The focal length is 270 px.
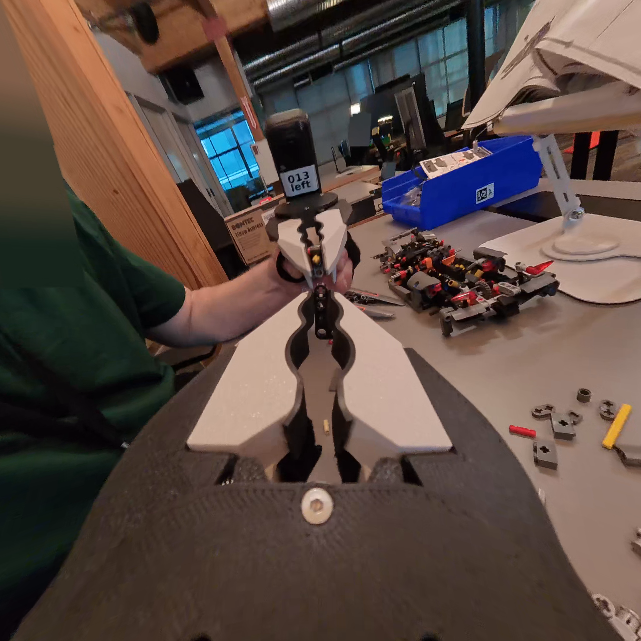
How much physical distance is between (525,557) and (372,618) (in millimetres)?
30

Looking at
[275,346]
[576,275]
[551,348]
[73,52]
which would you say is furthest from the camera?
[73,52]

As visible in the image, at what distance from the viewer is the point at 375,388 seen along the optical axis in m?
0.079

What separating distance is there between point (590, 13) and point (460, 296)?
0.226m

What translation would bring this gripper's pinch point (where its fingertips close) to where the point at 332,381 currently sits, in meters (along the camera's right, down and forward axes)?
(0.013, 0.084, 0.152)

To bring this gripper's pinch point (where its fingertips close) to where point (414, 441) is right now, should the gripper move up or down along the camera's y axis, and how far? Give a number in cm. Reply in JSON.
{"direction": "down", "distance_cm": 4.4}

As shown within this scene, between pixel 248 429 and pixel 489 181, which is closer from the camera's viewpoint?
pixel 248 429

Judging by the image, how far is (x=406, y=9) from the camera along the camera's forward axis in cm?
454.3

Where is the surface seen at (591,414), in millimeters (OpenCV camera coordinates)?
(192, 67, 190)

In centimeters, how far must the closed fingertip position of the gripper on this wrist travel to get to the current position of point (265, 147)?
492.9

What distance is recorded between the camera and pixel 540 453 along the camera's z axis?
0.573ft

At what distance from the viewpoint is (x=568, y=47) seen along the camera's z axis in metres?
0.209

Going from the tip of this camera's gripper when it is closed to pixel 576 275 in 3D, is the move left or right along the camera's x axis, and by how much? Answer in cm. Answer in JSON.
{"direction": "right", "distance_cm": 29.4}

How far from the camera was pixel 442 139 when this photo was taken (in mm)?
2182

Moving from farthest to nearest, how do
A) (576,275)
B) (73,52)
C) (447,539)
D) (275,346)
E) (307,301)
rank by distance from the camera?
1. (73,52)
2. (576,275)
3. (307,301)
4. (275,346)
5. (447,539)

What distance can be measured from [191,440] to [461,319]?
0.923 ft

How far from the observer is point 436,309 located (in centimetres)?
35.2

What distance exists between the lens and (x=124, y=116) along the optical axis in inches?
25.67

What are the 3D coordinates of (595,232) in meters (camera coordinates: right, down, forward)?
(0.362, -0.116, 0.353)

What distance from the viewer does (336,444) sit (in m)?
0.236

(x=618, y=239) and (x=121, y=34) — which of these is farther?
(x=121, y=34)

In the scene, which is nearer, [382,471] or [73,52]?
[382,471]

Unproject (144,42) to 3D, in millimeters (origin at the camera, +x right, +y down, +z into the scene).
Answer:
(-2552, -4031, 3905)

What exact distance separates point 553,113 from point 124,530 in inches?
16.75

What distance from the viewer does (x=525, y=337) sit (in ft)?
0.870

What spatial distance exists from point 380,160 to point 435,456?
18.603 feet

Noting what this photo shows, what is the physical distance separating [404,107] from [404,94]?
0.066 m
